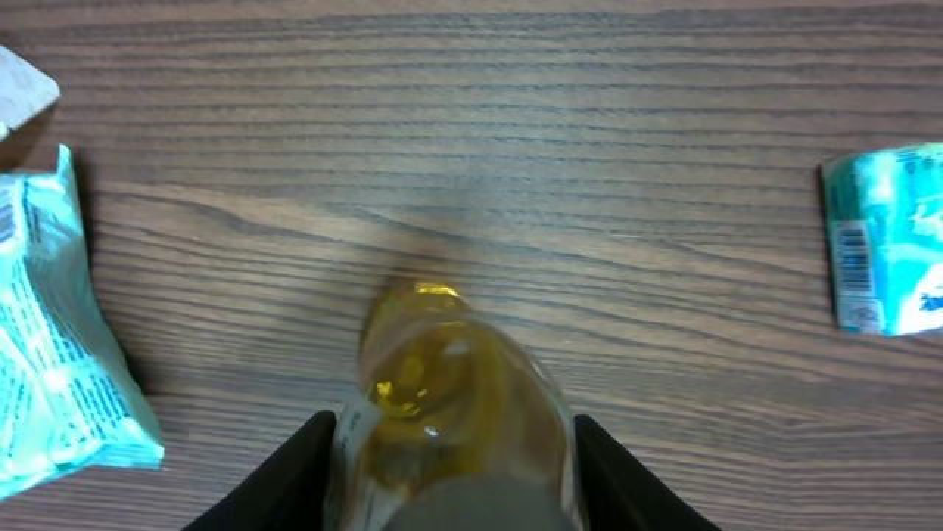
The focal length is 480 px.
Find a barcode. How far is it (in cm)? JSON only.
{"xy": [856, 275], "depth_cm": 19.7}
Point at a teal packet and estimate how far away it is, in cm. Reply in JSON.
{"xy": [881, 183], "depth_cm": 18.6}
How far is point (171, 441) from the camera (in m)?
0.20
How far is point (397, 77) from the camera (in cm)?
20.1
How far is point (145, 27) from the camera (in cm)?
19.5
